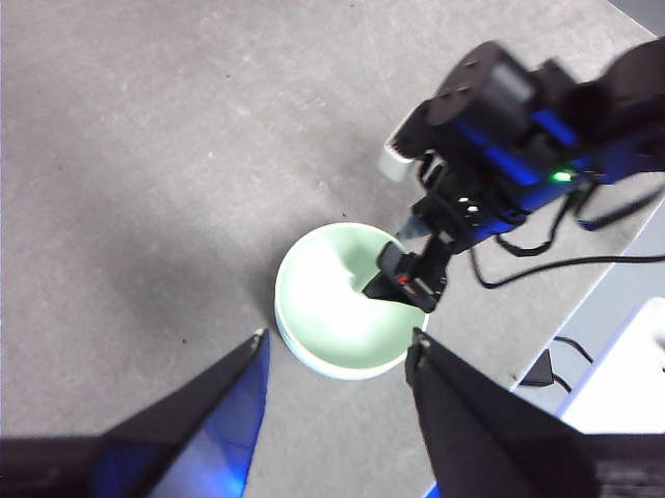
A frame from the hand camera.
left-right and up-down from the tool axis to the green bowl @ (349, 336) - right by 9 mm; down by 167 mm
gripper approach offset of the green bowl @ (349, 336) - 284 mm
